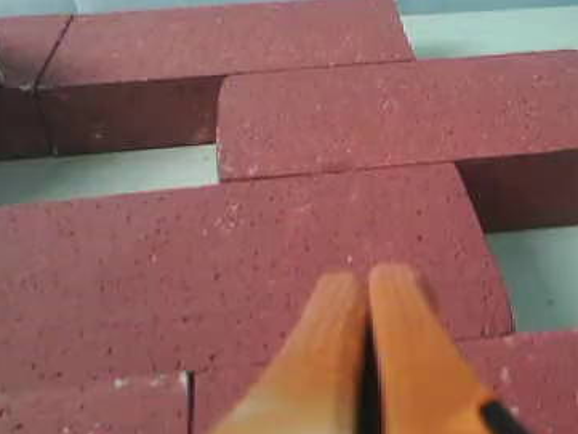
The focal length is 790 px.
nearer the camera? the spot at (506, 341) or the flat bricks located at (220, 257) the spot at (506, 341)
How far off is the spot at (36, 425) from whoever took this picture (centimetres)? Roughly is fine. ~29 cm
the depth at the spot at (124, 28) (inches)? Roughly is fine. ~22 in
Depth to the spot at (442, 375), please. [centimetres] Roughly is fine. ~9 cm
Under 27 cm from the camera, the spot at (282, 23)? no
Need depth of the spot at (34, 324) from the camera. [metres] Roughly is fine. ~0.33 m
